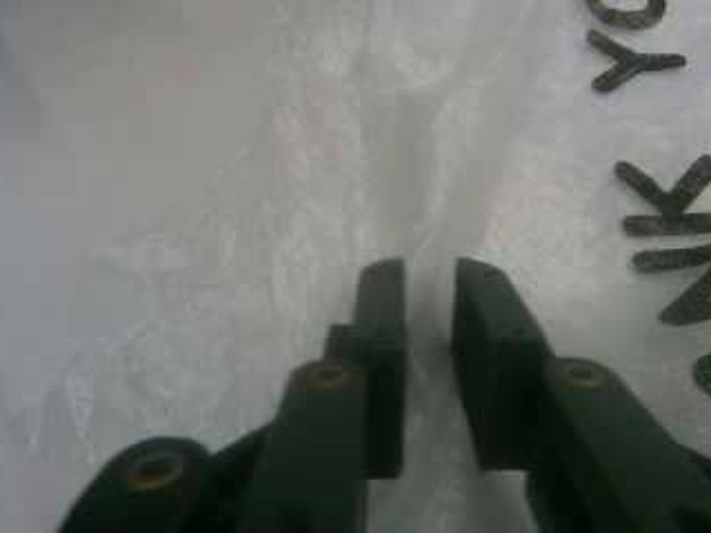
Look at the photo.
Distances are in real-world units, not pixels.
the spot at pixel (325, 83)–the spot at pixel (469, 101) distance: 4.3 centimetres
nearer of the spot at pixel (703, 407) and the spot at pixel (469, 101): the spot at pixel (703, 407)
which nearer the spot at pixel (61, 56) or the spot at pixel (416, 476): the spot at pixel (416, 476)
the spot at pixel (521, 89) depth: 13.6 centimetres
